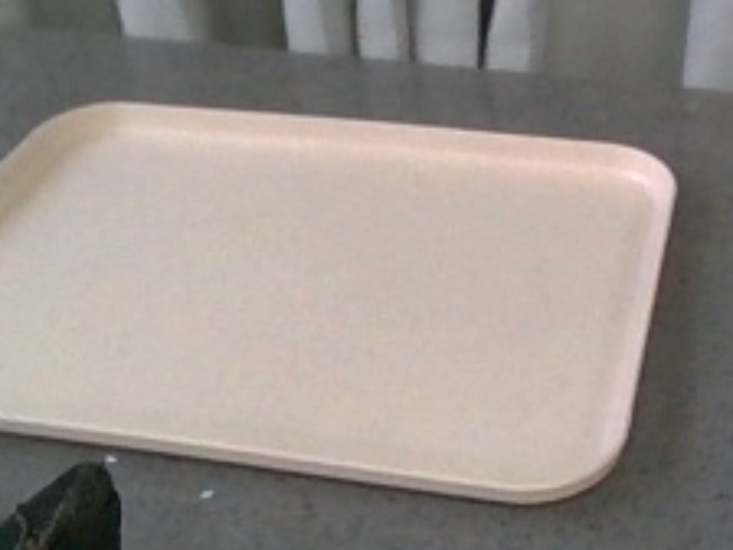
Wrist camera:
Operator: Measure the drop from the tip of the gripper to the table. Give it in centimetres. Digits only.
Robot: 23.5
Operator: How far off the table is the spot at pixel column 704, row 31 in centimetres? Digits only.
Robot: 3.4
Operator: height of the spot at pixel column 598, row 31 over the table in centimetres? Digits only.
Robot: 2.2
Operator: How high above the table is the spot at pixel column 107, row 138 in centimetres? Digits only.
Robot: 0.0
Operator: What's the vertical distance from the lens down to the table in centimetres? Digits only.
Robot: 30.8
